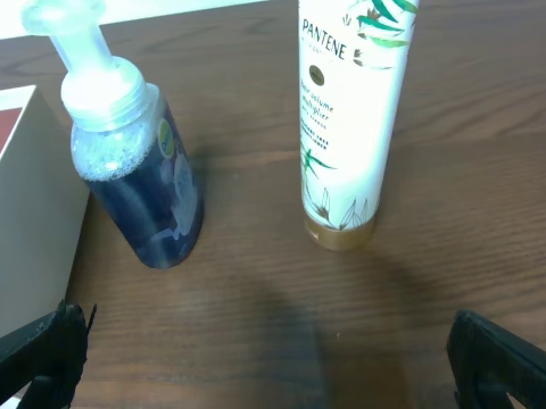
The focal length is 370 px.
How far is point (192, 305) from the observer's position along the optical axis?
0.774ft

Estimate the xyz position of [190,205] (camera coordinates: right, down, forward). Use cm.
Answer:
(-5.6, 0.0, 24.9)

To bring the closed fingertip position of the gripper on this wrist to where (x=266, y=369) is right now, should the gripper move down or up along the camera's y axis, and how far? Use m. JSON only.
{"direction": "down", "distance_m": 0.058}

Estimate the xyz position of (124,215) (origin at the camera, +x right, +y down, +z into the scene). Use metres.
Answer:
(-0.086, 0.006, 0.211)

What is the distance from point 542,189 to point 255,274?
215 mm

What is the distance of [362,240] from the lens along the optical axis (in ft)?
0.81

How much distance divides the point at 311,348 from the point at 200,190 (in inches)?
6.00

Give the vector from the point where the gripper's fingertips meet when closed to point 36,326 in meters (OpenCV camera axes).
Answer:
(-0.049, -0.008, -0.017)

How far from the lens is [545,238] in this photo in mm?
242

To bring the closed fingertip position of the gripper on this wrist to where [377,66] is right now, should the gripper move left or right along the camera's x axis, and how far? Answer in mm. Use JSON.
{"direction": "right", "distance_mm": 44}

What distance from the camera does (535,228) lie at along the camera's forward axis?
0.812 feet

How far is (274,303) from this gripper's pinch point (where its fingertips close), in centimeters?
13.9

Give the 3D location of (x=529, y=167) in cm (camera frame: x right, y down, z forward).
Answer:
(19.5, -2.8, 28.2)

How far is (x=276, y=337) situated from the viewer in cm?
21.7

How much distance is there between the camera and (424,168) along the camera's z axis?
29.2 centimetres

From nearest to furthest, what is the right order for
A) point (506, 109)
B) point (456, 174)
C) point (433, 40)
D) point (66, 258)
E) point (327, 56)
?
point (327, 56) < point (66, 258) < point (456, 174) < point (506, 109) < point (433, 40)

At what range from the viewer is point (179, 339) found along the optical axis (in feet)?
0.73

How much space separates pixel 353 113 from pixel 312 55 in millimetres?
31

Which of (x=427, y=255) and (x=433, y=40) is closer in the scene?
(x=427, y=255)

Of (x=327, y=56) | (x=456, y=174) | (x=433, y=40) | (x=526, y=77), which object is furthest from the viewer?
(x=433, y=40)

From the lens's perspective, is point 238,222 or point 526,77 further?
point 526,77

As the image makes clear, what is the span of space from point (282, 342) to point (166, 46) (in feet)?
1.35

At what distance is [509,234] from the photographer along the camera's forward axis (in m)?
0.25

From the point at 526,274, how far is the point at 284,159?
187 millimetres

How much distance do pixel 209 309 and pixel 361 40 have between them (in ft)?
0.57

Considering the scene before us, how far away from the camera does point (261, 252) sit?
0.26 meters

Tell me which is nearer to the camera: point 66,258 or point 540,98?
point 66,258
